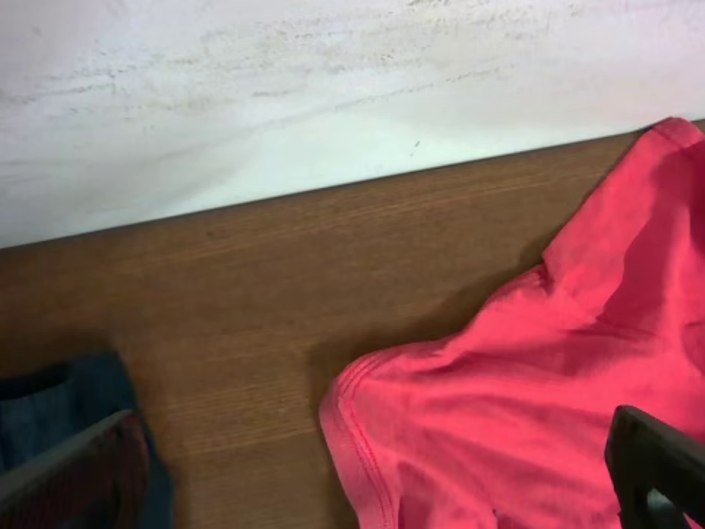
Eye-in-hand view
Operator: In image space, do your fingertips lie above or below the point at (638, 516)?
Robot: The fingertips appear above the point at (638, 516) in the picture.
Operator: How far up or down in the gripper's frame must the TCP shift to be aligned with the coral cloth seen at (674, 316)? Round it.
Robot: Move 8 cm down.
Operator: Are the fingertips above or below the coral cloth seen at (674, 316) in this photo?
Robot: In the photo, the fingertips are below the coral cloth seen at (674, 316).
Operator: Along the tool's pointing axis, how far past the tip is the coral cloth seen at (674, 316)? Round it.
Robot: Roughly 18 cm.
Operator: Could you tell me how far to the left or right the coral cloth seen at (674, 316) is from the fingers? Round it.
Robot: About 18 cm to the right, I think.
